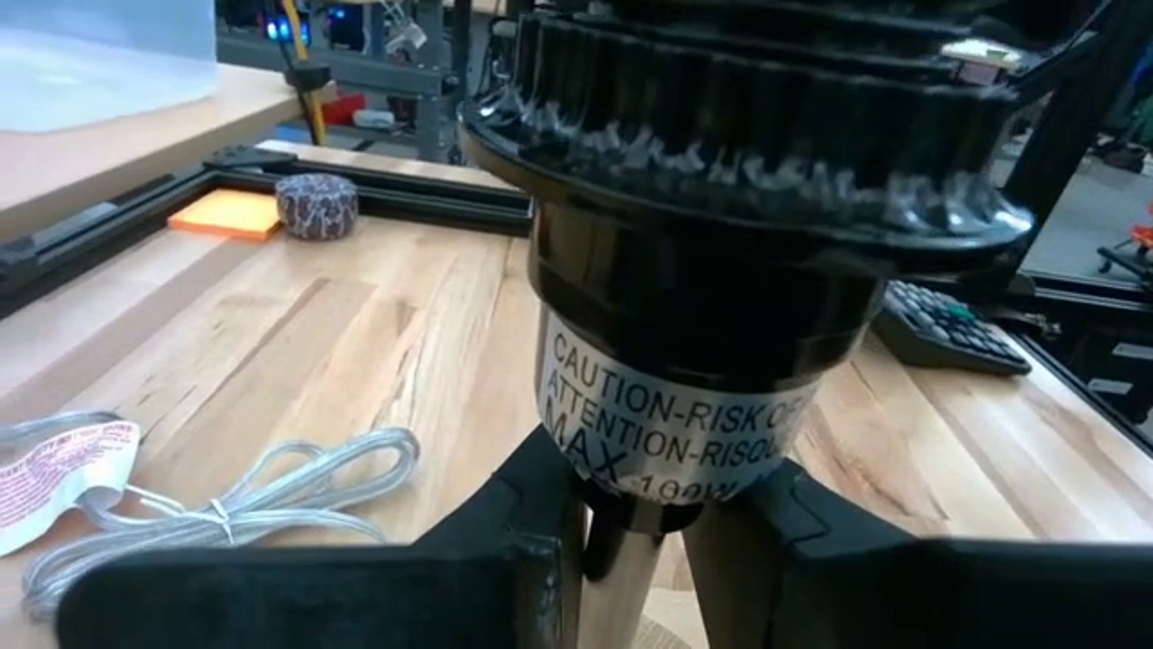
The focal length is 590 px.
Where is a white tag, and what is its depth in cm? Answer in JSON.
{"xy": [78, 466], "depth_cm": 21.3}
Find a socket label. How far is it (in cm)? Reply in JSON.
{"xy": [674, 442], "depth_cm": 6.5}
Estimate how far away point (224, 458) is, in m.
0.236
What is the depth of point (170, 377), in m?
0.266
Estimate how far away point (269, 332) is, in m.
0.305
